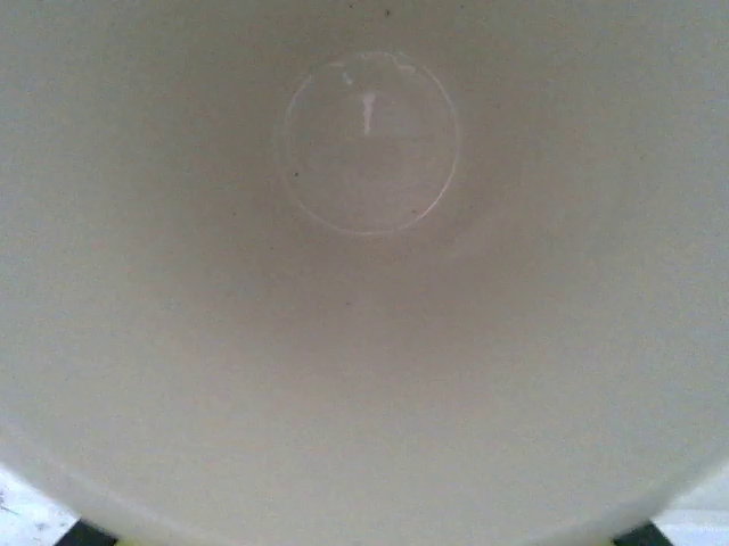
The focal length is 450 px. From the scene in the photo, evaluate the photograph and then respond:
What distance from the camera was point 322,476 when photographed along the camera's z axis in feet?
0.195

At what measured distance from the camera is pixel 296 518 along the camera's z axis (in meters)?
0.052

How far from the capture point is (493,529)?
0.050 meters

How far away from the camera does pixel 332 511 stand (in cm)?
5.3
